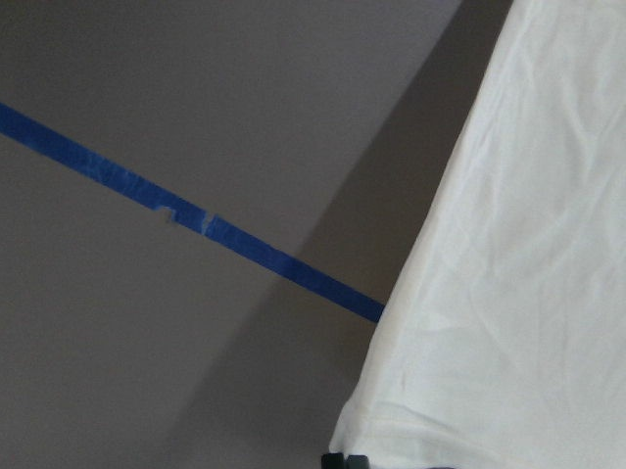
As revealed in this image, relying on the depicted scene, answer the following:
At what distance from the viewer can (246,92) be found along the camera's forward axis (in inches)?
7.41

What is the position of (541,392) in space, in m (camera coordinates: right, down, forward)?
(0.124, 0.086, 0.247)

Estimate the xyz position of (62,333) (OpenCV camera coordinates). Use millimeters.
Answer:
(-104, 41, 188)

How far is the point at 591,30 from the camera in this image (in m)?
0.215

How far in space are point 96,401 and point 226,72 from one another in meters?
0.150

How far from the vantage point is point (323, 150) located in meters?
0.200

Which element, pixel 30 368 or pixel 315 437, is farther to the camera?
pixel 315 437

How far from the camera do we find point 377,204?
21.1 cm

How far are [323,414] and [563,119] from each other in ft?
0.609

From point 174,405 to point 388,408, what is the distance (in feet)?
0.318

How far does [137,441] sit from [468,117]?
210 millimetres

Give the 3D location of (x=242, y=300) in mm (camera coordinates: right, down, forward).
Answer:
(-32, 30, 205)

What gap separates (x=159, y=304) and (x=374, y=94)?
131 millimetres

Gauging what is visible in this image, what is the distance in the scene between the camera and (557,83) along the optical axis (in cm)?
21.7

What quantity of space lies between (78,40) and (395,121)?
0.430ft

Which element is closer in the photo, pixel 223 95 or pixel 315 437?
pixel 223 95

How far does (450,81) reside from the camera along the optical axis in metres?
0.207

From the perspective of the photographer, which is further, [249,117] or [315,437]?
[315,437]

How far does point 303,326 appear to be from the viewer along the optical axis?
0.213 meters

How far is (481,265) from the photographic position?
224 millimetres

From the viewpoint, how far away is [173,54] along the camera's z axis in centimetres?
17.9
